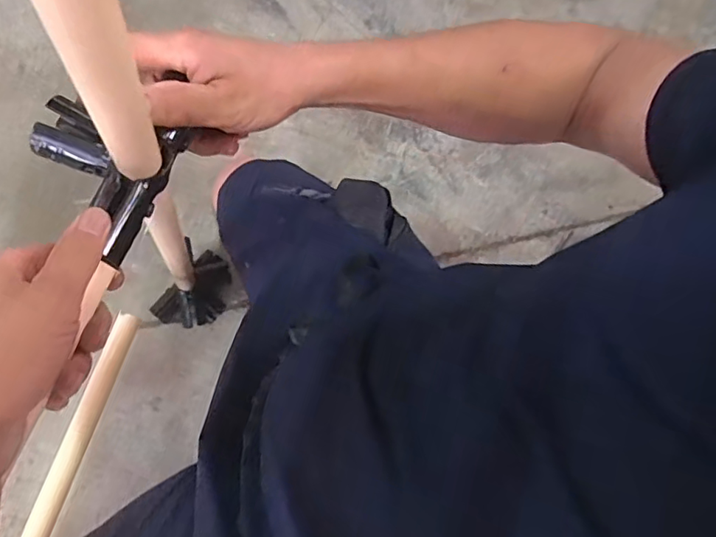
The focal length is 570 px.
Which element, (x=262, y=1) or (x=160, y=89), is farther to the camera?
(x=262, y=1)

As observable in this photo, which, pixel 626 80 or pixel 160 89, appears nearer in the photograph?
pixel 160 89

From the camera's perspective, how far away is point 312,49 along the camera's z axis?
37.1 cm

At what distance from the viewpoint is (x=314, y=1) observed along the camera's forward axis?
1.035 meters

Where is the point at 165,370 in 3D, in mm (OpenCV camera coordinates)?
(-288, 148, 833)

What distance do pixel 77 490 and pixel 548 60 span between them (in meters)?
0.760

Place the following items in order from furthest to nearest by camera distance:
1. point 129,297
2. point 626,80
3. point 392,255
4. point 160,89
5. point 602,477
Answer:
1. point 129,297
2. point 392,255
3. point 626,80
4. point 160,89
5. point 602,477

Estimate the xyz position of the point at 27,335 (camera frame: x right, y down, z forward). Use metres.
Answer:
(-0.150, 0.030, 0.243)

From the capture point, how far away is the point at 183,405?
2.759 feet

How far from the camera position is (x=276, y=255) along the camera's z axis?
651 mm

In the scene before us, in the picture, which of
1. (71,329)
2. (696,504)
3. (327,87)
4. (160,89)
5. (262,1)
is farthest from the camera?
(262,1)

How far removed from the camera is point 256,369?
59.1 cm

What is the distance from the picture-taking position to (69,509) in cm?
73.0

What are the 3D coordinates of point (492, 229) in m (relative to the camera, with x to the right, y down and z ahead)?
(0.217, -0.074, 1.023)

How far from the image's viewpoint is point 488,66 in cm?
40.7

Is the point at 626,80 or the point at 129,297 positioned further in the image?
the point at 129,297

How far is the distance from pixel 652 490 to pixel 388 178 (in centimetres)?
80.4

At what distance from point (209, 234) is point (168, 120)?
59.2 centimetres

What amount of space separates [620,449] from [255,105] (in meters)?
0.249

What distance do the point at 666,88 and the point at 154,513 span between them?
588 millimetres

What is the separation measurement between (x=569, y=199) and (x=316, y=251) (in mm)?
599

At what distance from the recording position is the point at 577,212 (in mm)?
1066

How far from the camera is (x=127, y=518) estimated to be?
1.988 feet
